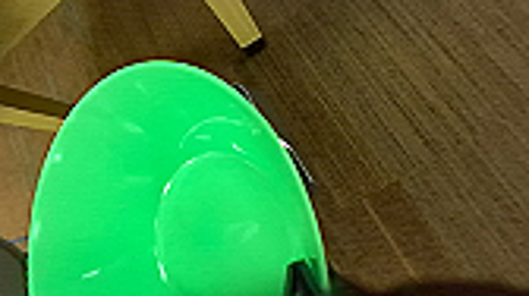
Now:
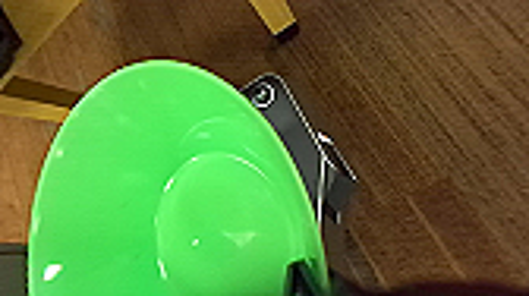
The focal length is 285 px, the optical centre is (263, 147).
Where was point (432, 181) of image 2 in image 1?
[384, 184]
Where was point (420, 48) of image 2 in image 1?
[372, 65]
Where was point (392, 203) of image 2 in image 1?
[349, 206]
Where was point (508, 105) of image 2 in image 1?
[446, 116]
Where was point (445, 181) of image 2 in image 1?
[395, 184]
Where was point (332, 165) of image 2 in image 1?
hidden
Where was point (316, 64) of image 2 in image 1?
[281, 76]
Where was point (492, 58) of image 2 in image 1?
[432, 75]
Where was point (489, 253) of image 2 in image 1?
[433, 249]
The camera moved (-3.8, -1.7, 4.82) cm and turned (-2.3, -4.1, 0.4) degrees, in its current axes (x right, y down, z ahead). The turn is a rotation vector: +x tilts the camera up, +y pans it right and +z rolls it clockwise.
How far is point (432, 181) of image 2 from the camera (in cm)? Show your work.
Same point in image 1: (384, 184)
Lens distortion: small
Corrected for the turn = (384, 184) rotated by (2.3, 4.1, -0.4) degrees = (408, 173)
Disparity in x = 408 − 432 = -24 px
Pixels from centre = 408 − 263 = 145 px
Depth = (focal length × move right − pixels from centre × move ahead) / disparity = (285 × (-3.8) − 145 × 4.82) / (-24) = (-1083 − 698.9) / (-24) = -1781.9 / (-24) = 74.2 cm
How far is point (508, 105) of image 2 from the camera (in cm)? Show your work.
Same point in image 1: (446, 116)
Lens distortion: small
Corrected for the turn = (446, 116) rotated by (2.3, 4.1, -0.4) degrees = (477, 101)
Disparity in x = 477 − 508 = -31 px
Pixels from centre = 477 − 263 = 214 px
Depth = (focal length × move right − pixels from centre × move ahead) / disparity = (285 × (-3.8) − 214 × 4.82) / (-31) = (-1083 − 1031.48) / (-31) = -2114.48 / (-31) = 68.2 cm
